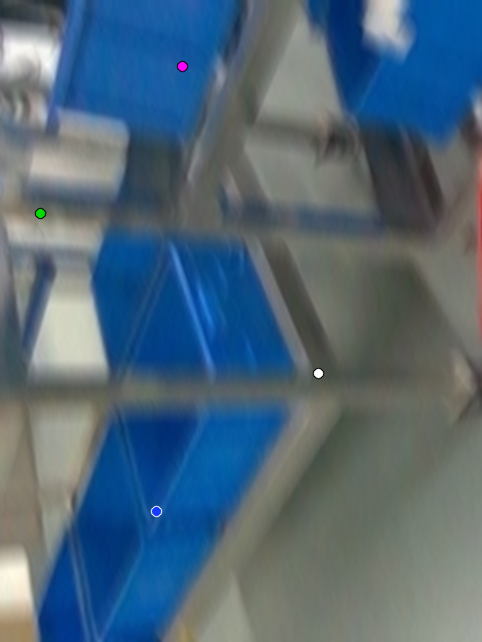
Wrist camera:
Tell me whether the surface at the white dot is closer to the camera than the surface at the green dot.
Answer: no
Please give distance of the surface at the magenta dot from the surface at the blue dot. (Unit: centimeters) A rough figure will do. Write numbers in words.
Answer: eighty-seven centimetres
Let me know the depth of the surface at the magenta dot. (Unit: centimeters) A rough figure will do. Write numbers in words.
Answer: one hundred five centimetres
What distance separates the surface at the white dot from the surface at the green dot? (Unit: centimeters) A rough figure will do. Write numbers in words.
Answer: fifty-four centimetres
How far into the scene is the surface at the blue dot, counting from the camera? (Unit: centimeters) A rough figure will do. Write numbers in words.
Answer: one hundred sixty-three centimetres
